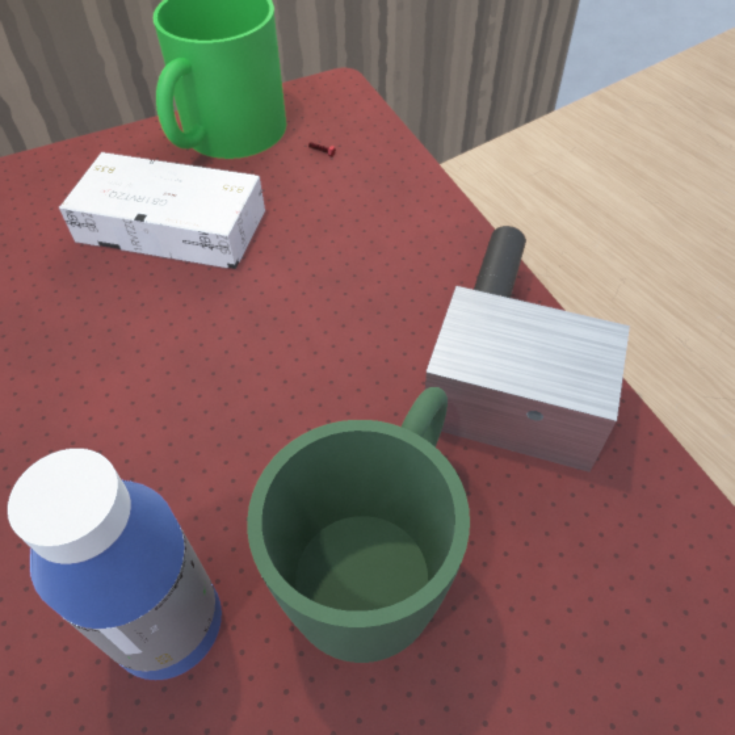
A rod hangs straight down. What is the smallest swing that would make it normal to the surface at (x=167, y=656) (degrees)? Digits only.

90

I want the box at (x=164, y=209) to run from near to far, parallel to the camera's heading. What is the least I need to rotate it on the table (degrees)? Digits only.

75

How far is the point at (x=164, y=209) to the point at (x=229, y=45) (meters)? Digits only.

0.11

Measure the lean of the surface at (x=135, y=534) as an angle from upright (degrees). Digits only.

23

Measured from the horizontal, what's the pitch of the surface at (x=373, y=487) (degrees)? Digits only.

84

